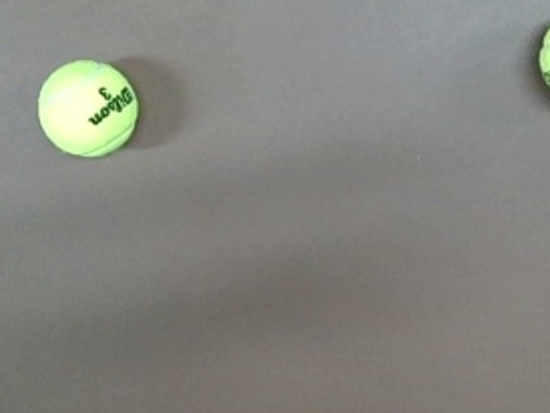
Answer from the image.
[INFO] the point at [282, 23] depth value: 562mm
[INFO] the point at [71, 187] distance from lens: 614mm
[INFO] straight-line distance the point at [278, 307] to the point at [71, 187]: 184mm
